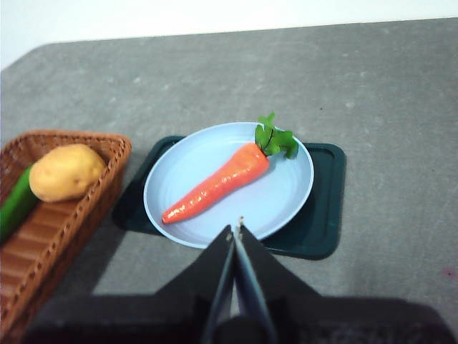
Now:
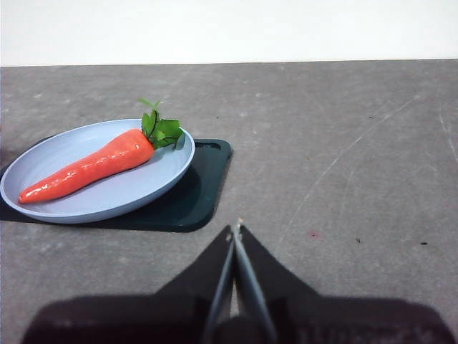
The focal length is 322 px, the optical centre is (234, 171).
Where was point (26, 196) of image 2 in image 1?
[168, 217]
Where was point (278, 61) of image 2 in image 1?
[381, 21]
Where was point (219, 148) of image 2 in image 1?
[332, 156]
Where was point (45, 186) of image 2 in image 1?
[183, 207]
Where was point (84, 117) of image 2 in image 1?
[187, 109]
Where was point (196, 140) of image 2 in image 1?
[307, 146]
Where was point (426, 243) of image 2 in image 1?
out of view
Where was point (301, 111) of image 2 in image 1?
[418, 99]
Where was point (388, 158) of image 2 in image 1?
out of view
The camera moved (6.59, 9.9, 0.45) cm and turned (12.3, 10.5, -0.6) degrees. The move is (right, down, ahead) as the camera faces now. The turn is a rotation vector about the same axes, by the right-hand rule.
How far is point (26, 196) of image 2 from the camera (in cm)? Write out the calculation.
Same point in image 1: (168, 217)
Lens distortion: small
Without the rotation = (168, 217) rotated by (-12.3, -10.5, 0.6) degrees = (96, 295)
Parallax in y = 295 - 196 = 99 px
Pixels from centre = 295 - 171 = 124 px
Depth = (focal length * move down - pixels from centre * move ahead) / parallax = (322 * 9.9 - 124 * 0.45) / 99 = (3187.8 - 55.8) / 99 = 3132 / 99 = 31.6 cm
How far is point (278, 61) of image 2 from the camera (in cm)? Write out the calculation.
Same point in image 1: (381, 21)
Lens distortion: small
Without the rotation = (381, 21) rotated by (-12.3, -10.5, 0.6) degrees = (308, 106)
Parallax in y = 106 - 61 = 45 px
Pixels from centre = 106 - 171 = -65 px
Depth = (focal length * move down - pixels from centre * move ahead) / parallax = (322 * 9.9 - (-65) * 0.45) / 45 = (3187.8 - (-29.25)) / 45 = 3217.05 / 45 = 71.5 cm
